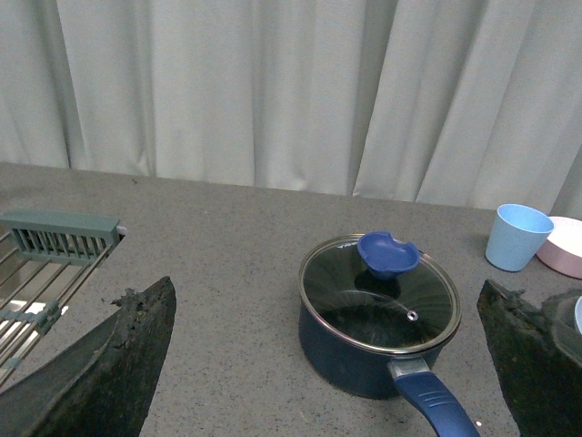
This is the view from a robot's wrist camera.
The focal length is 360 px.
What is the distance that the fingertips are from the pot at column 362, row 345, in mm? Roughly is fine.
243 mm
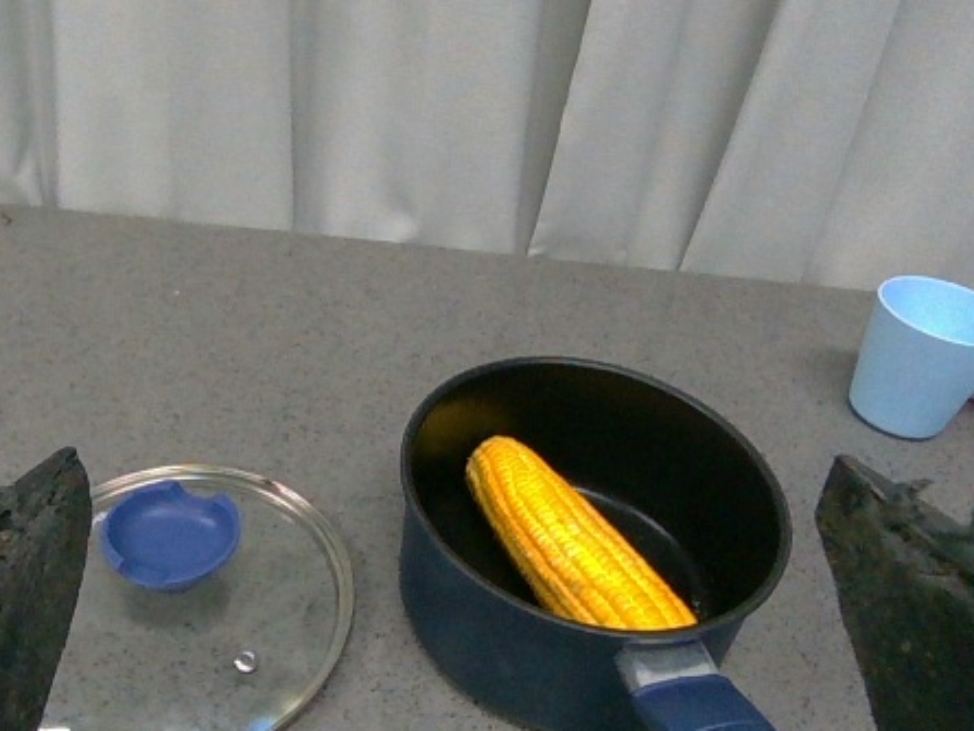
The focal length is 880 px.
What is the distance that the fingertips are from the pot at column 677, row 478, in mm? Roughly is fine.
380 mm
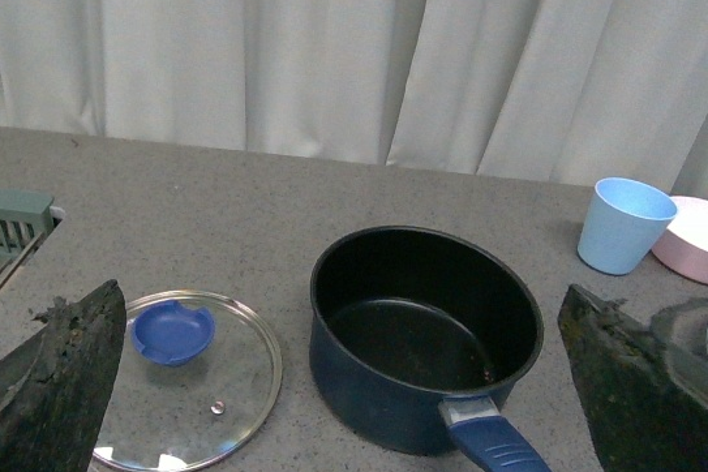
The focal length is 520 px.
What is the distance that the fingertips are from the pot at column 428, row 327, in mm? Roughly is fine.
388 mm
